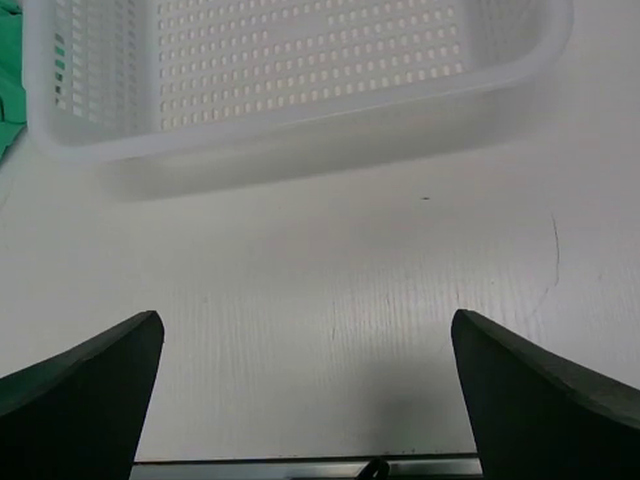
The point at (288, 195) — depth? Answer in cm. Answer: 40.7
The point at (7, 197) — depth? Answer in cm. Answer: 46.5
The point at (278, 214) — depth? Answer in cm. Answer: 40.5
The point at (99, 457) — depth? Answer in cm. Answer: 10.6
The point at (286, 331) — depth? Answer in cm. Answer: 38.5
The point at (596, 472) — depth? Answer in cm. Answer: 7.5
